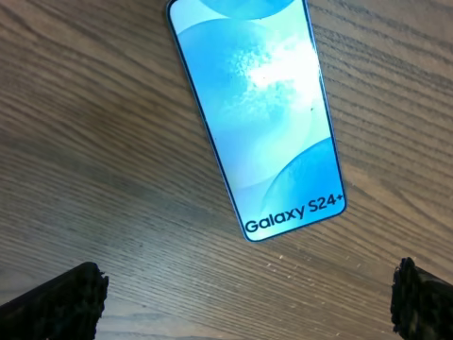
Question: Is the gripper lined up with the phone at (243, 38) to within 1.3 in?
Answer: nope

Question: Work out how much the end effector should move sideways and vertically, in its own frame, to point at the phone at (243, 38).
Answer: left: 0.2 in, up: 2.5 in

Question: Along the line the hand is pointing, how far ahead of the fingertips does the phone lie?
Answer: 4.5 in

